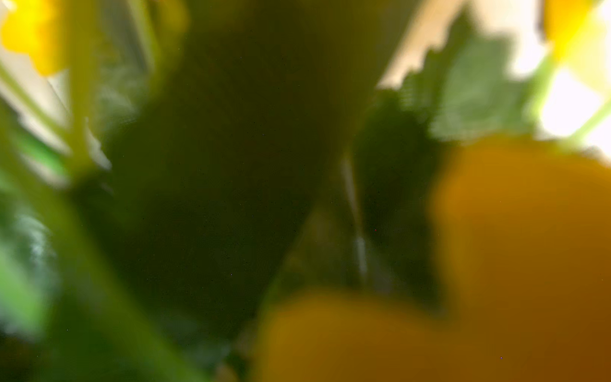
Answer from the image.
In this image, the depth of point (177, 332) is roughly 0.085 m.
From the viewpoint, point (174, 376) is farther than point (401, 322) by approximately 0.038 m.
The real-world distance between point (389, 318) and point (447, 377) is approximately 0.039 m.
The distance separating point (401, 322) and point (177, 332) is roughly 0.079 m.
